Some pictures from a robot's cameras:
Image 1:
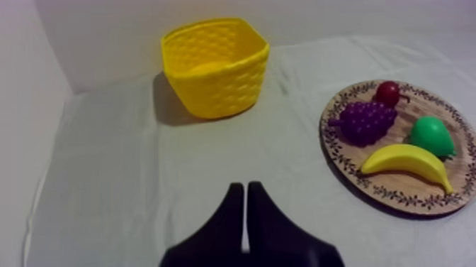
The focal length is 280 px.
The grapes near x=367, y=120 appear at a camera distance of 402 mm.
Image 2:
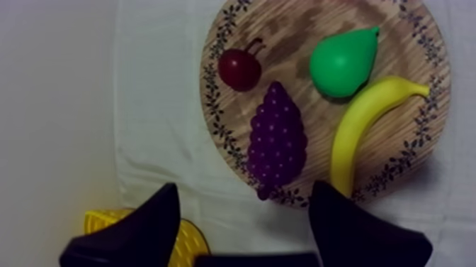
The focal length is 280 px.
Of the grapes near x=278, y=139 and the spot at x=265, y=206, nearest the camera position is the grapes near x=278, y=139.
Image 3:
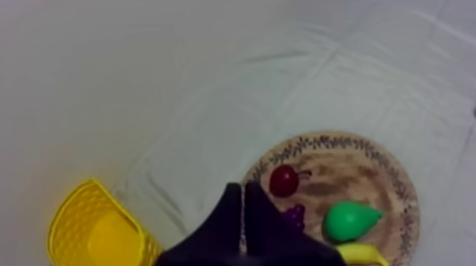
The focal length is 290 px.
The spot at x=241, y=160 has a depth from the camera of 571 mm.
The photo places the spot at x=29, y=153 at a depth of 439 mm.
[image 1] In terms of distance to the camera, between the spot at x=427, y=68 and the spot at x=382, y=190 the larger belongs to the spot at x=427, y=68.
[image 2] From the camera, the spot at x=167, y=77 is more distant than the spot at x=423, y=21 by 201 mm.
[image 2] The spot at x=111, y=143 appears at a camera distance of 523 mm.
